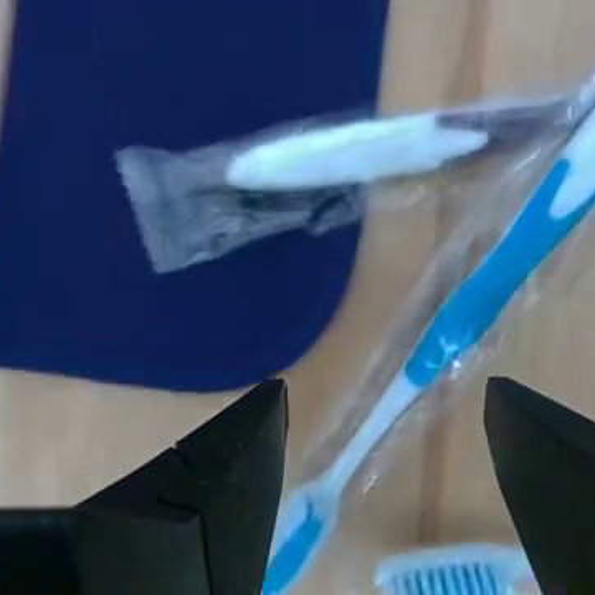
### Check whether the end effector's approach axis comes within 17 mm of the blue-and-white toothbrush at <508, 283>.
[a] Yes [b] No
[b] No

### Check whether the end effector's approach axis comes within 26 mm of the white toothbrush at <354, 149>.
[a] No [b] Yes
[a] No

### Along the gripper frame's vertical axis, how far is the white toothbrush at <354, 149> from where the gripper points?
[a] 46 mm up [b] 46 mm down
[a] 46 mm up

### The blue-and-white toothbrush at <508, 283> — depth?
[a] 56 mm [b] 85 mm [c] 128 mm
[c] 128 mm

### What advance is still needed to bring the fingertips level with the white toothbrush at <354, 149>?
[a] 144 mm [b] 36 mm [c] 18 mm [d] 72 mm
[b] 36 mm

